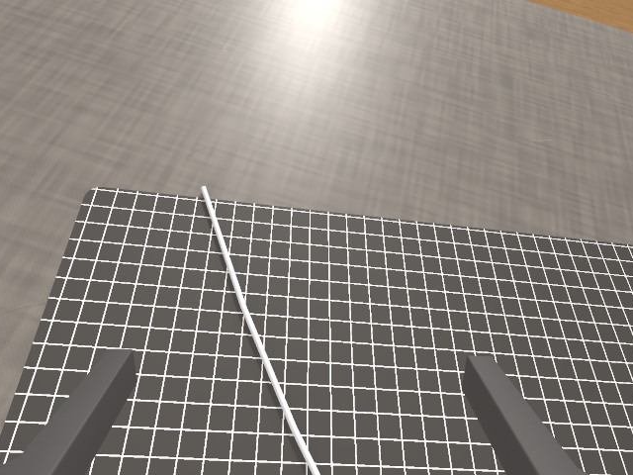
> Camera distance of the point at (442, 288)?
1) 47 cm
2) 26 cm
2) 26 cm
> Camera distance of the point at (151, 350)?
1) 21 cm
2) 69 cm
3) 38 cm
1) 21 cm
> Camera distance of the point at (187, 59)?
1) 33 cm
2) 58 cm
1) 33 cm
